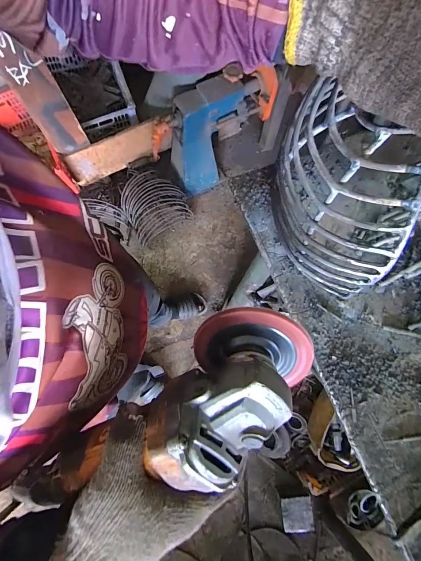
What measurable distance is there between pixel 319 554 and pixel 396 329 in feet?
3.576

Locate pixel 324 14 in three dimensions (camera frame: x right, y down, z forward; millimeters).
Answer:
(68, -157, 179)

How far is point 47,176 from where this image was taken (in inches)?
10.42

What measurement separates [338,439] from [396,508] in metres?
0.738

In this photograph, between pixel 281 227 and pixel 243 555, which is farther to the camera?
pixel 243 555

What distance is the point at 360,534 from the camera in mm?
1063

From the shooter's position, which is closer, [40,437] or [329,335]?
[40,437]

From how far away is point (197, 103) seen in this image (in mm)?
1020

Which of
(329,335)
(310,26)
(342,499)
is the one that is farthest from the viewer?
(342,499)

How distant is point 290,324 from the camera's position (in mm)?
229

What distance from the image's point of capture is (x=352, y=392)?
1.119ft

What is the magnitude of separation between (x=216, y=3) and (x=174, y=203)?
3.534ft

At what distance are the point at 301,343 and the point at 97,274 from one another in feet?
0.597

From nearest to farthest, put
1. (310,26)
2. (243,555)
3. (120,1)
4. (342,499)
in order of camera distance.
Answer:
(310,26) < (120,1) < (342,499) < (243,555)

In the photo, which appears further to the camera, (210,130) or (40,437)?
(210,130)

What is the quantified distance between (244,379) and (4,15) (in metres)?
0.297

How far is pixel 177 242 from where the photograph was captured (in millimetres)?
1345

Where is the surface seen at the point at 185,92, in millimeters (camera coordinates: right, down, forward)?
(-85, -641, 1035)

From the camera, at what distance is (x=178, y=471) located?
20.3cm

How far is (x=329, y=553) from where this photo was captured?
3.324 ft

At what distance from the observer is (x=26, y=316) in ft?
0.713

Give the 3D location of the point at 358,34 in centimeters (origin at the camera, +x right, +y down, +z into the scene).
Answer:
(8.8, -14.7, 18.0)

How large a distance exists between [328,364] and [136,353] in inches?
8.53
